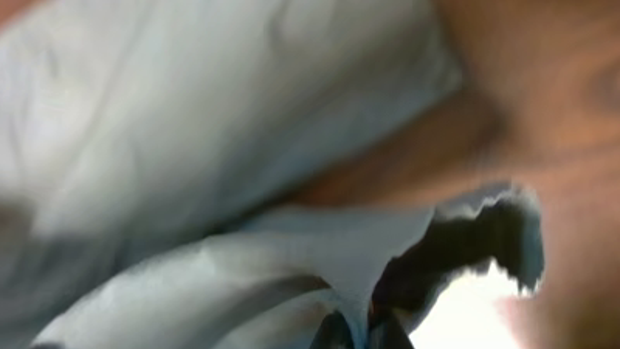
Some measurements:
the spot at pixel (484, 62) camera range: 35cm
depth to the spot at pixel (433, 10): 36cm
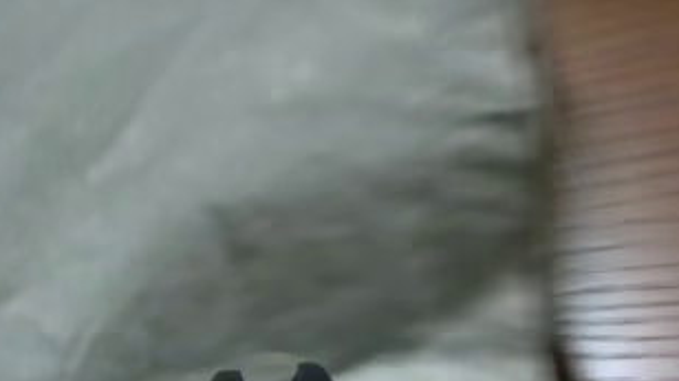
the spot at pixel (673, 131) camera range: 16cm
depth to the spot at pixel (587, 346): 18cm
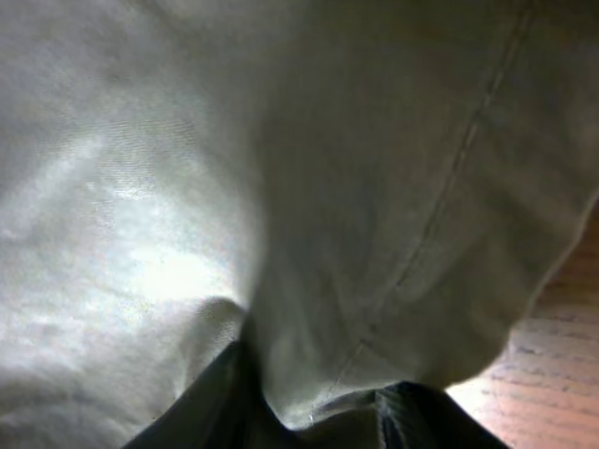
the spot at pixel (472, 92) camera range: 7cm
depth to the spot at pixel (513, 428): 9cm
